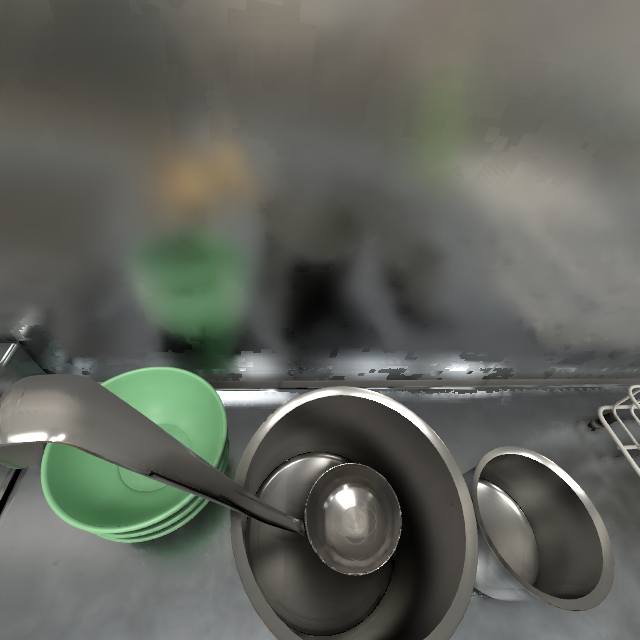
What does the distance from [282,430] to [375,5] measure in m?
0.265

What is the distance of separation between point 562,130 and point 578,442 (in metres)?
0.398

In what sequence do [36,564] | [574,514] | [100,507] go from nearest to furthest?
1. [100,507]
2. [36,564]
3. [574,514]

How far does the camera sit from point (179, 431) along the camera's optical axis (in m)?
0.293

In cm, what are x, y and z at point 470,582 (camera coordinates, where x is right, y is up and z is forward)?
(8.6, -15.0, 18.1)

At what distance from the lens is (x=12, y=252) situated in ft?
0.747

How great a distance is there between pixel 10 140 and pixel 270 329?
0.721 feet

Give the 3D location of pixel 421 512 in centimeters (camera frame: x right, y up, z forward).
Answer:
(8.4, -15.9, 26.1)

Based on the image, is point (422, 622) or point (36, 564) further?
point (36, 564)

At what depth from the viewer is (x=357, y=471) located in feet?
1.024

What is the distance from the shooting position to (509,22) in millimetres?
158

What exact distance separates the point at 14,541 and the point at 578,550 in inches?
18.97

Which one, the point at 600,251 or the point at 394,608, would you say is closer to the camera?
the point at 394,608

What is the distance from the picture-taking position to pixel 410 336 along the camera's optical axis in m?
0.357

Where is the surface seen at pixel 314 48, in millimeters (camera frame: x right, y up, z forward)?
(-3, 136, 158)

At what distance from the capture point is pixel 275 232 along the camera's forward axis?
0.777 feet

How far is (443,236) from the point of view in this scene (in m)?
0.255

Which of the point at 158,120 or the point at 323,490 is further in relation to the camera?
the point at 323,490

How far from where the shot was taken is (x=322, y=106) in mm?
178

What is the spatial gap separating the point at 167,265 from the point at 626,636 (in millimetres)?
522

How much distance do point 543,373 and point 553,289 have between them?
0.201 m

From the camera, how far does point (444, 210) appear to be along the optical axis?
0.237m

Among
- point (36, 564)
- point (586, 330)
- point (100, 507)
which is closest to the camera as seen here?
point (100, 507)
